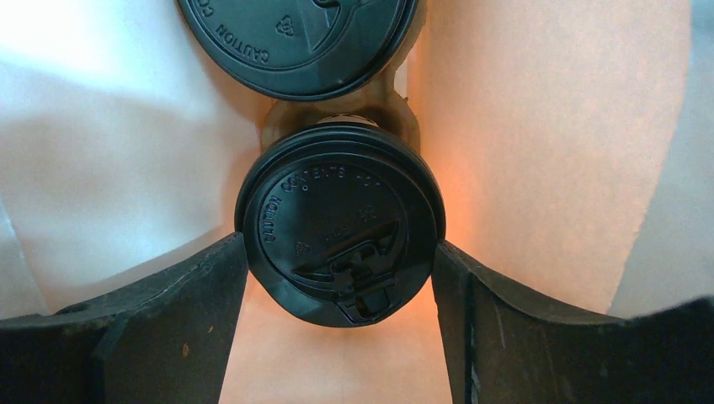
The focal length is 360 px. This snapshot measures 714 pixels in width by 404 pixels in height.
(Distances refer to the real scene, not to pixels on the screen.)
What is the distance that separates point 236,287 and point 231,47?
0.082 metres

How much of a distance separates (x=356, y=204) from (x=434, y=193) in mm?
28

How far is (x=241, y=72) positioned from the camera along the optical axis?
11.6cm

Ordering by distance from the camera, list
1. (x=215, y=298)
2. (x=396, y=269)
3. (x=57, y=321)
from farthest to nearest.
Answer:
(x=396, y=269) → (x=215, y=298) → (x=57, y=321)

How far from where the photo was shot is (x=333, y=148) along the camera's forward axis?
0.125 metres

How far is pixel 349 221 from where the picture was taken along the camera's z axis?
0.135m

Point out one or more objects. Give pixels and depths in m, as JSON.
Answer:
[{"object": "black-lidded coffee cup", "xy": [337, 211], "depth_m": 0.134}]

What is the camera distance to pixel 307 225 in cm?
13.6

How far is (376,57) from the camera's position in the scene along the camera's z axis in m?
0.115

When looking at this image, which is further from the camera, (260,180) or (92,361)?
(260,180)

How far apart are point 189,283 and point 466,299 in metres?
0.075

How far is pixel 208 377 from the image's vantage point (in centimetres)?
10.8

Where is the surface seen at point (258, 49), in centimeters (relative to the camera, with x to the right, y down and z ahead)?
(-3.0, -4.8, 11.3)

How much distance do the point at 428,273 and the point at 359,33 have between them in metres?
0.090

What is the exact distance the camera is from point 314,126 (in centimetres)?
12.7

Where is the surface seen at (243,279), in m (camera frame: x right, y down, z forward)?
(-0.043, 0.031, 0.141)

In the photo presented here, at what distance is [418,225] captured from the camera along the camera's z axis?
13.3cm
